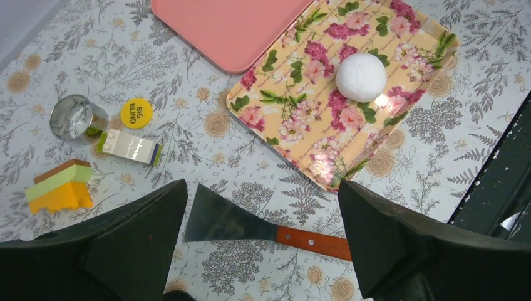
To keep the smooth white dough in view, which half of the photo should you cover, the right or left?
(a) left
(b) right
(a)
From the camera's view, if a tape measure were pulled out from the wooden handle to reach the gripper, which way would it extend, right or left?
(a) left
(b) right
(a)
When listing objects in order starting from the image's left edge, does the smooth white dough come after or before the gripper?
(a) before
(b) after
(b)
